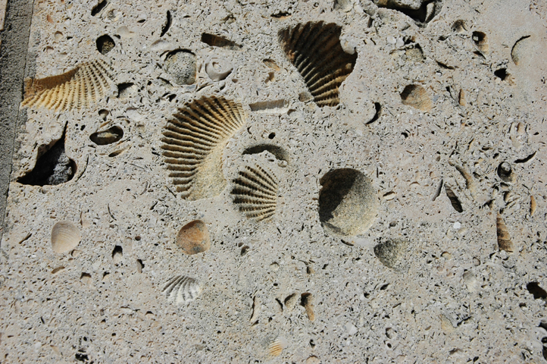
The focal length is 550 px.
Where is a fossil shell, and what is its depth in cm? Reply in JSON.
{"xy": [200, 145], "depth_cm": 27.1}
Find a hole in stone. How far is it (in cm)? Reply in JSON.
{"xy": [346, 202], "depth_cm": 27.3}
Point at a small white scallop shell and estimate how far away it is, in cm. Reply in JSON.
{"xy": [182, 290], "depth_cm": 25.8}
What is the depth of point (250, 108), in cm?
27.2
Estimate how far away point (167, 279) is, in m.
0.26
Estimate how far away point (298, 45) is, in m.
0.28
